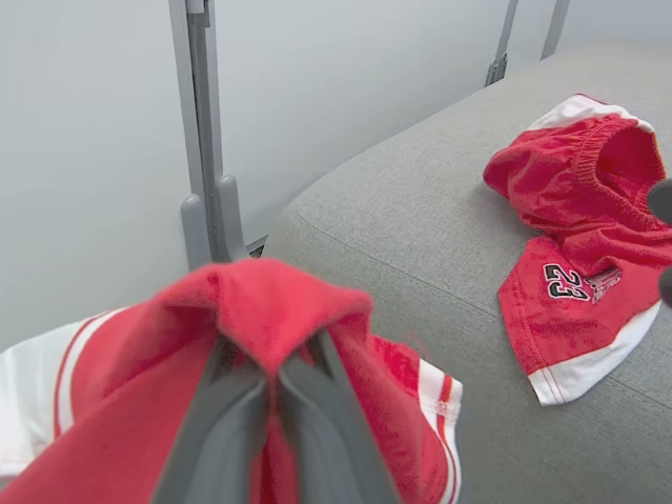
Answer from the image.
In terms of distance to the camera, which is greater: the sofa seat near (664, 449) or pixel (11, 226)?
pixel (11, 226)
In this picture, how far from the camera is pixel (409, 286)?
479 mm
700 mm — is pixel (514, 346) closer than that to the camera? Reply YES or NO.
YES
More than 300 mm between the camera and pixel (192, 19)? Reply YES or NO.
YES
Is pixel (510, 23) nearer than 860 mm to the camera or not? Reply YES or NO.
NO
